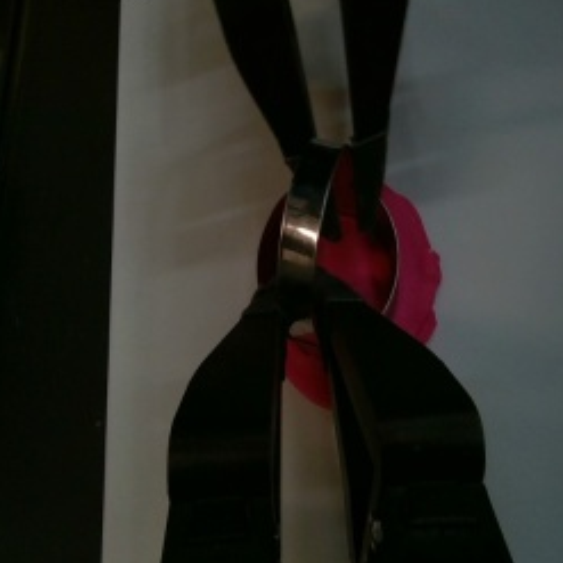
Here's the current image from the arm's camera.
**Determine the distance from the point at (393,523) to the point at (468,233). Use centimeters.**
12.4 centimeters or so.

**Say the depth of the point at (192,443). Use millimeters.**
It's 71 millimeters away.

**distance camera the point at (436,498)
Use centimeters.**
I'd say 6.9 centimeters.

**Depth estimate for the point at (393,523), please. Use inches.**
The point at (393,523) sits about 2.7 inches away.

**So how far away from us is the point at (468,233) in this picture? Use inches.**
It's roughly 6.3 inches from the lens.

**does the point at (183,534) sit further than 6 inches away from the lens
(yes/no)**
no

